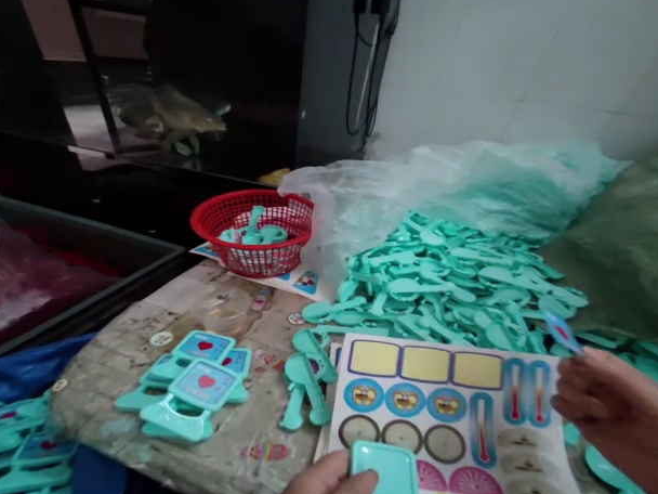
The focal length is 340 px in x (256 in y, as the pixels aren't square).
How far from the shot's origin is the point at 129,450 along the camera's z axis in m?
0.303

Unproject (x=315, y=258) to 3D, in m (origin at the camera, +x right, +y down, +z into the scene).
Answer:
(-0.021, 0.024, 0.520)

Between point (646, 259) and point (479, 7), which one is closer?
point (646, 259)

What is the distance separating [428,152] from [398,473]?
508 millimetres

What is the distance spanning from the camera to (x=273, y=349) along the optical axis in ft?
1.371

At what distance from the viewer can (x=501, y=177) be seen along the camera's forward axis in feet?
1.944

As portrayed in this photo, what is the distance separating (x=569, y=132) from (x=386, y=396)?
110.3cm

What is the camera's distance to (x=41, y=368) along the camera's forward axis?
1.457ft

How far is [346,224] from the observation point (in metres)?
0.456

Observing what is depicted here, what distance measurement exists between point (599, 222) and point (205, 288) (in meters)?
0.660

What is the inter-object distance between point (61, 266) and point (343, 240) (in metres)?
0.841

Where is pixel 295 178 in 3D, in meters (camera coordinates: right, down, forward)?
(-0.048, -0.131, 0.485)

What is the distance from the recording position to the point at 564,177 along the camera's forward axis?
60.0 centimetres

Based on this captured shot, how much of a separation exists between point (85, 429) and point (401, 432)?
295 mm

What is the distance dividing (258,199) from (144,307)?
0.886ft

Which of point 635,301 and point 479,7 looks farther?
point 479,7

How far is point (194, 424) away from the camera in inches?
11.89

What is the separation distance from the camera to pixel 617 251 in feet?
1.571

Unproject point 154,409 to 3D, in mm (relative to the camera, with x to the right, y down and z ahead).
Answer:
(-158, 195, 306)

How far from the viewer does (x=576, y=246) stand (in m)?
0.548
